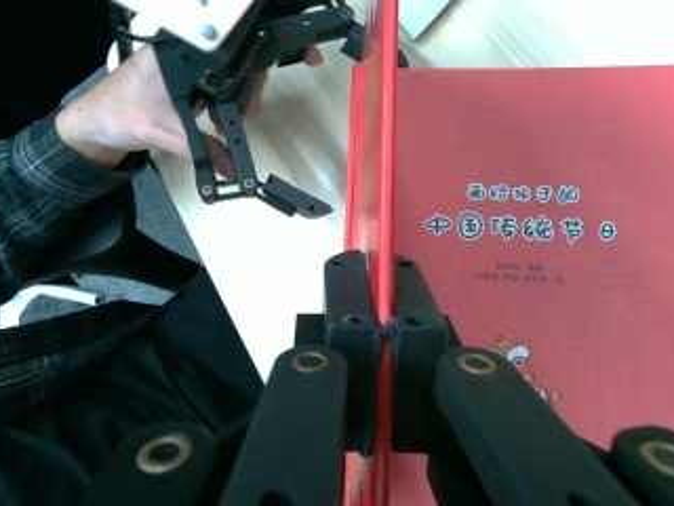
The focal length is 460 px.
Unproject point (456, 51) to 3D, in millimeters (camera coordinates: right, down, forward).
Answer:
(77, -130, 298)

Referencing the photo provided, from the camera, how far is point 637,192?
22.7cm

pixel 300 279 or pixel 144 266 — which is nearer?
pixel 300 279

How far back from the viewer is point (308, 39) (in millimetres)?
256

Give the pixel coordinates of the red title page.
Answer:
[550, 230]

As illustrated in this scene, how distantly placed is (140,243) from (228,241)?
200mm

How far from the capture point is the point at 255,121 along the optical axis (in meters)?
0.362

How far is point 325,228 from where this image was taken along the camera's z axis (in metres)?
0.324

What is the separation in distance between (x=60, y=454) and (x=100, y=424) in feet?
0.130

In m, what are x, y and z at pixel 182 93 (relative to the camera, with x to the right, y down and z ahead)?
(-0.078, -0.080, 0.227)

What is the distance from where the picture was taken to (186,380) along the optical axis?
0.428 meters

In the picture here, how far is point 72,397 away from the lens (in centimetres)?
39.7

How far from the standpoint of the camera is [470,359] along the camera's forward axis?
72 mm

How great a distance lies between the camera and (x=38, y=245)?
0.371 m

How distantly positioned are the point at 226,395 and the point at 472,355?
39.0 cm

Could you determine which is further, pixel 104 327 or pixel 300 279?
pixel 104 327

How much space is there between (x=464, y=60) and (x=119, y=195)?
1.016 feet

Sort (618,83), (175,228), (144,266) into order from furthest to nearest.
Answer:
(175,228) → (144,266) → (618,83)
